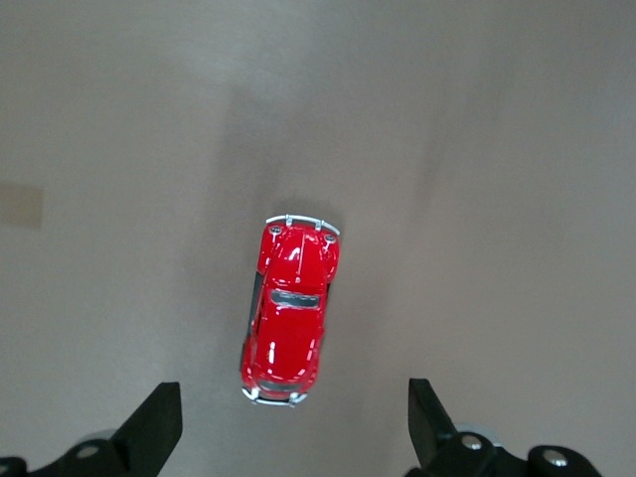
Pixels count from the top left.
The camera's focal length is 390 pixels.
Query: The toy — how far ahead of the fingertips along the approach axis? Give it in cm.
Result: In the pointing direction, the distance still to close between the jaws and the toy is 4.6 cm.
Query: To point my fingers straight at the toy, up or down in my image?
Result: In image space, the end effector points at the toy after moving up.
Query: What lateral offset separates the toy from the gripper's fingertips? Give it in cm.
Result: The left/right displacement of the toy relative to the tool tip is 0.7 cm to the left.
